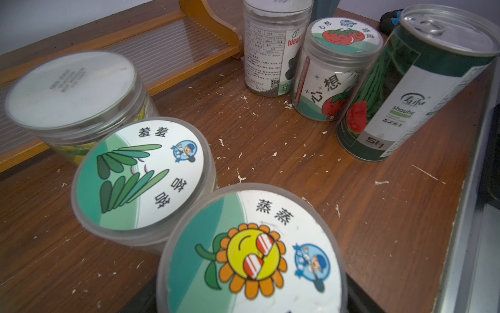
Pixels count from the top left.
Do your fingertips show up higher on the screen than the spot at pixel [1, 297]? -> Yes.
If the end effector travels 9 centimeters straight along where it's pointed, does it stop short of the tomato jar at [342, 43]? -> Yes
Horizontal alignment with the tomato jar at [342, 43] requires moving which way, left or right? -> Easy: right.
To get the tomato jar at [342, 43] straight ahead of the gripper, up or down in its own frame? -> Go up.
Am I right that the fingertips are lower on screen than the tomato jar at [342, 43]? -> Yes.
